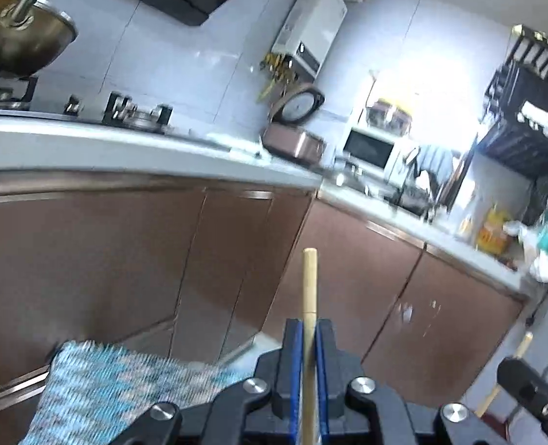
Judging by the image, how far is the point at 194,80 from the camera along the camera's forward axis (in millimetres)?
1071

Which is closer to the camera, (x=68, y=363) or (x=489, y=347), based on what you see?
(x=68, y=363)

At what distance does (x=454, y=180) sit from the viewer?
1304 mm

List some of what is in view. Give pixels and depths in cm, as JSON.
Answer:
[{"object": "teal zigzag woven mat", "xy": [109, 388], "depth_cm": 35.0}, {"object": "pale wooden chopstick", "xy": [310, 281], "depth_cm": 12.6}]

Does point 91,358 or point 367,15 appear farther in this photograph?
point 367,15

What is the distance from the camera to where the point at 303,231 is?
113.4 centimetres

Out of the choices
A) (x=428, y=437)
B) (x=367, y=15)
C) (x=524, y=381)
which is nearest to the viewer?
(x=428, y=437)

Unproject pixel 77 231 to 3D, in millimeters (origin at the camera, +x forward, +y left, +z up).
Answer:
(357, 279, -7)

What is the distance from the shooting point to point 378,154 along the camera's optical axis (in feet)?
4.820

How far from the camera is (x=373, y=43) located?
1476mm

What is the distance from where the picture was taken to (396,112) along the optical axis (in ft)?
4.679

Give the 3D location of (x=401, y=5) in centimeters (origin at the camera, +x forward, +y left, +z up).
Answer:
(136.7, -72.1, 137.8)

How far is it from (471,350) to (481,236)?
0.615 meters

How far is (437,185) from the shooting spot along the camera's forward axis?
1244 millimetres

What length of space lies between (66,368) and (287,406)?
1.518 ft

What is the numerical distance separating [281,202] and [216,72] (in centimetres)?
68.4

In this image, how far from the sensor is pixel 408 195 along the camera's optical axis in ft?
4.546

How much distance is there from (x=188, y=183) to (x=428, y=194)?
3.953ft
